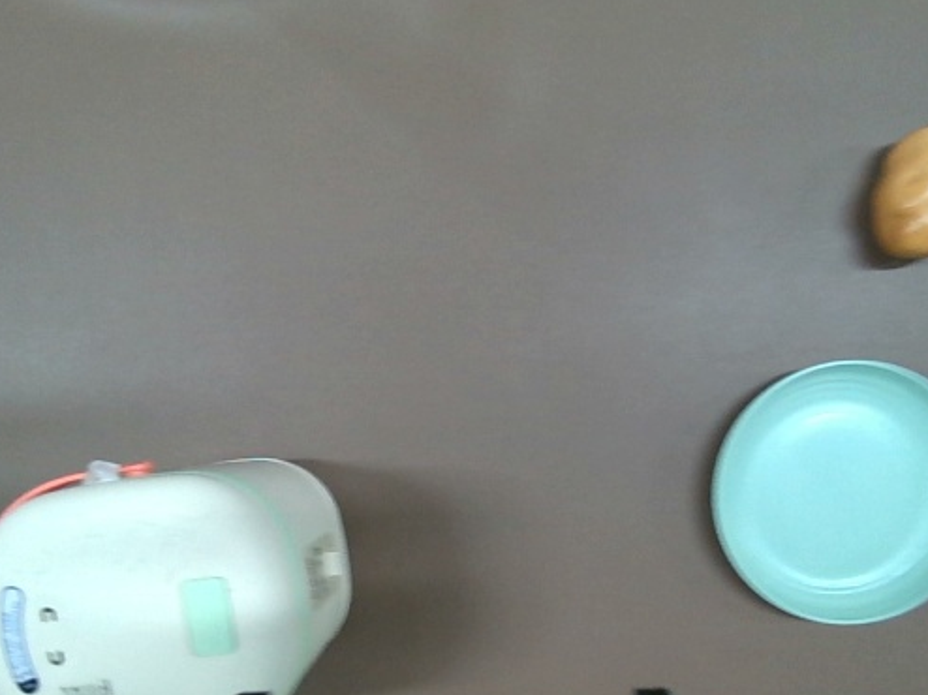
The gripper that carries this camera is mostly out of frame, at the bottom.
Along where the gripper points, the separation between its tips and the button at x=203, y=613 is 24.0 cm.
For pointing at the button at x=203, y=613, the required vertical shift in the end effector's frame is down.
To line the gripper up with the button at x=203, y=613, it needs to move 16.1 cm left.
